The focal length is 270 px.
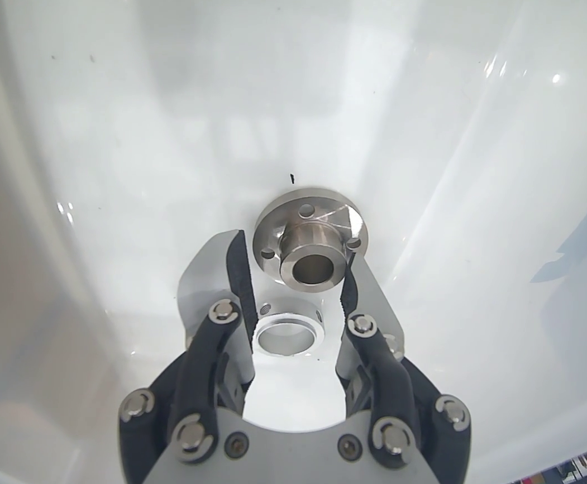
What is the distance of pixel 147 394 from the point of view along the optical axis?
0.070 meters

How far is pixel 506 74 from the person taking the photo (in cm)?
10.0

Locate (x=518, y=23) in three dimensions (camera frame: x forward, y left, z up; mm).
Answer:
(90, -79, 78)

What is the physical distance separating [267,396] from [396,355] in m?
0.205

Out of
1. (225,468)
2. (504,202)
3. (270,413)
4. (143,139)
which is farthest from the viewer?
(270,413)

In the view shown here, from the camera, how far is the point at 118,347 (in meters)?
0.185

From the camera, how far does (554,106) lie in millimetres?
106

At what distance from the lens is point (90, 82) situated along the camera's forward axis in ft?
0.313

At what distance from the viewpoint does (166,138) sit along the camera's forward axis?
0.108 m

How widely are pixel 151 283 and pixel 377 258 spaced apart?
131mm

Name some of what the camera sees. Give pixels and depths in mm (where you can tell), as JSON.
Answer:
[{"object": "silver collar ring", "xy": [287, 337]}, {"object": "steel flanged bushing", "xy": [309, 241], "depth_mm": 115}]

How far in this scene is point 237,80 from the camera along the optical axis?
0.321 feet

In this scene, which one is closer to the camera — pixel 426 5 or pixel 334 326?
pixel 426 5

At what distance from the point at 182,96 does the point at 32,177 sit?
0.078m

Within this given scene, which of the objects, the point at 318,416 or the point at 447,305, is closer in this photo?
the point at 447,305

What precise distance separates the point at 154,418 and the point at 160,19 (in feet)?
0.398

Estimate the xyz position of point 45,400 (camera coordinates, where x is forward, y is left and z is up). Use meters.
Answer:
(0.122, 0.128, -0.081)

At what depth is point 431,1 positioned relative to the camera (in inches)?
3.42
